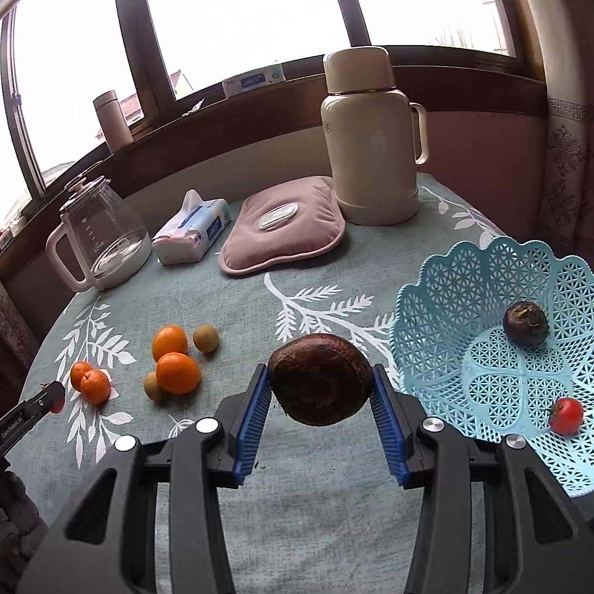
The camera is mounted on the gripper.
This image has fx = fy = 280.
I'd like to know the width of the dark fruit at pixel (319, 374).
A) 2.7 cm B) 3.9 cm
B)

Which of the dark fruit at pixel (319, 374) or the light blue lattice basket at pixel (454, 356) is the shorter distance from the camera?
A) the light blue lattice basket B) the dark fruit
B)

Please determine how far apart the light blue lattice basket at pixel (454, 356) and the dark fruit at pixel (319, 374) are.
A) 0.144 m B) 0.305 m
A)

